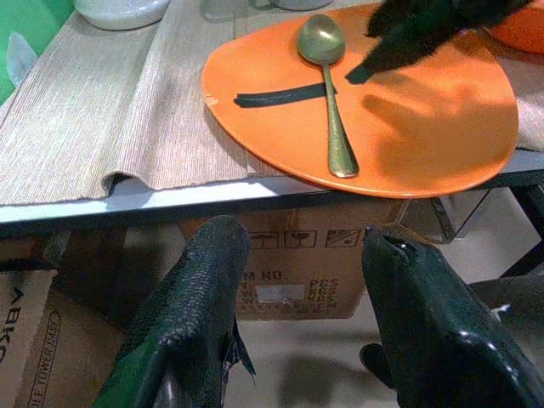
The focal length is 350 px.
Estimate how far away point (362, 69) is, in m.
0.274
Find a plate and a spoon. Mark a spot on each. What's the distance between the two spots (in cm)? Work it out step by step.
Plate: at (424, 119), depth ~ 24.6 cm
Spoon: at (332, 110), depth ~ 25.0 cm
Offset across the image ~ 6.6 cm
Depth offset = 25.0 - 24.6 = 0.4 cm
Distance = sqrt(offset across the image**2 + depth offset**2) = sqrt(6.6**2 + 0.4**2) = 6.6 cm
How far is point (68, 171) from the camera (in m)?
0.237
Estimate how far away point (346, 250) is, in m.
0.561
